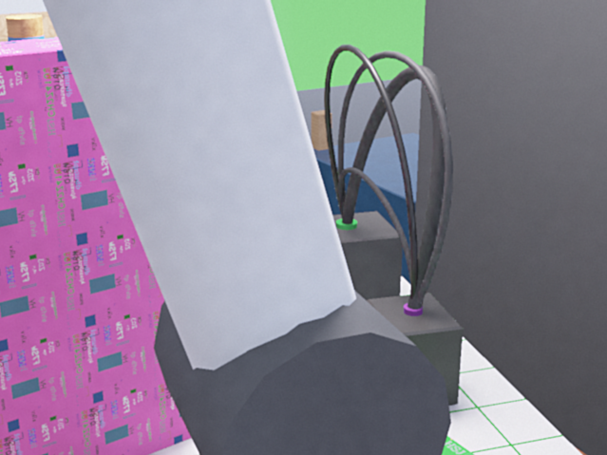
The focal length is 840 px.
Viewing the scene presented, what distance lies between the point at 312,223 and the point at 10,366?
32.2 cm

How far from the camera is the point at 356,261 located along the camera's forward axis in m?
0.861

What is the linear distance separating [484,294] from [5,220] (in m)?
0.875

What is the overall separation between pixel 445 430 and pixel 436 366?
346 mm

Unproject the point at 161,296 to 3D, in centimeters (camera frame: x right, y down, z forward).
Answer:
(-10.4, 5.1, 61.4)

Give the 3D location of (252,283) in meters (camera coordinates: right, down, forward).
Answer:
(-0.019, 0.021, 0.315)

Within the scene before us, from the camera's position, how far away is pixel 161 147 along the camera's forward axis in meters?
0.291

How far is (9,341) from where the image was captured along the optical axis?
55.3 cm

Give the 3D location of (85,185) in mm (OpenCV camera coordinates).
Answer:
(-144, -28, 554)

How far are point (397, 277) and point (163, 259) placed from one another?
1.904 feet

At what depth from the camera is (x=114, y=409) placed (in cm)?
61.8

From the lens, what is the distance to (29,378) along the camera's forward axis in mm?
570

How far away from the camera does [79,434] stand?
1.988 feet

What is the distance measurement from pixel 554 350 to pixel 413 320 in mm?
535

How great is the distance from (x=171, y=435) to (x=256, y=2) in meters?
0.445

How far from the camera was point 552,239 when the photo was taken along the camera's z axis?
112.5 centimetres

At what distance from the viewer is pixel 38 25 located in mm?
714

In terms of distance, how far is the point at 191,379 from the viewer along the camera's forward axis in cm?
35.5
